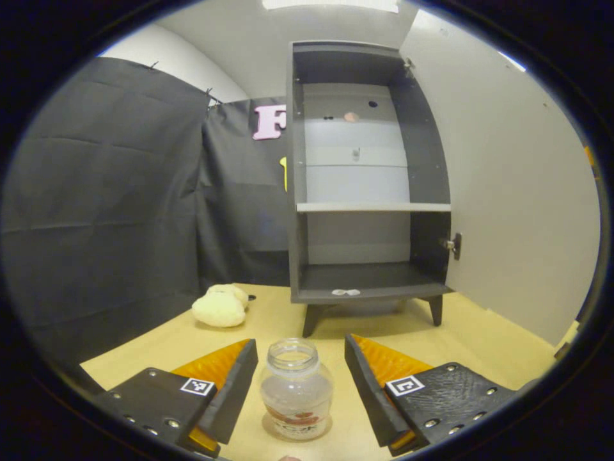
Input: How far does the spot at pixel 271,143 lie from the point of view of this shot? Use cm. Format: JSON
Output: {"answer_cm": 117.9}
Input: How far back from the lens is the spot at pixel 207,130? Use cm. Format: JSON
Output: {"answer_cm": 112.1}
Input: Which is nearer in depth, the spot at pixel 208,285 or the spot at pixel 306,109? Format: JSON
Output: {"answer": "spot at pixel 306,109"}
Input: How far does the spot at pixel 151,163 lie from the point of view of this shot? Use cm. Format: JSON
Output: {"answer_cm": 77.9}
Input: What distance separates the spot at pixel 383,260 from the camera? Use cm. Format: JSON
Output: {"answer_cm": 65.8}
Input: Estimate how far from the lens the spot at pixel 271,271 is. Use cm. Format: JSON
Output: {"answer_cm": 104.8}
